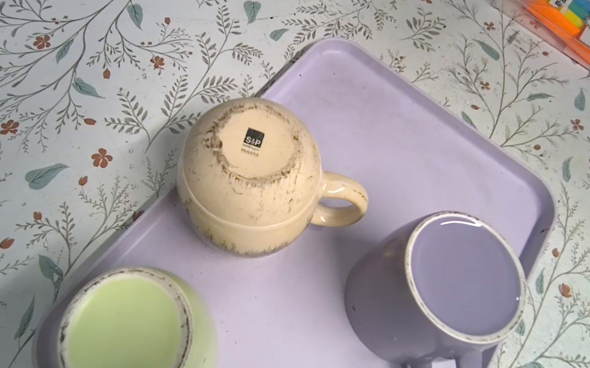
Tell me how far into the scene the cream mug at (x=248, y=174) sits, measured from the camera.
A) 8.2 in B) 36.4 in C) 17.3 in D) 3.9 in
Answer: A
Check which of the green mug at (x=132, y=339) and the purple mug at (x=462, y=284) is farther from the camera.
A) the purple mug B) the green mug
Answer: A
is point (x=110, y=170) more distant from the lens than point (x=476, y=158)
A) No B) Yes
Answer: A
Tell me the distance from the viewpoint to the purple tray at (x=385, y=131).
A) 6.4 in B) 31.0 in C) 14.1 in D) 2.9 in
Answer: C
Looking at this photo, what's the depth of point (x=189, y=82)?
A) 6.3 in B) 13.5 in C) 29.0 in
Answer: B
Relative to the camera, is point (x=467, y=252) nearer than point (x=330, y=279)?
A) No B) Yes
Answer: B
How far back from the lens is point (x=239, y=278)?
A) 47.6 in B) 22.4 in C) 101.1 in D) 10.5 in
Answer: D
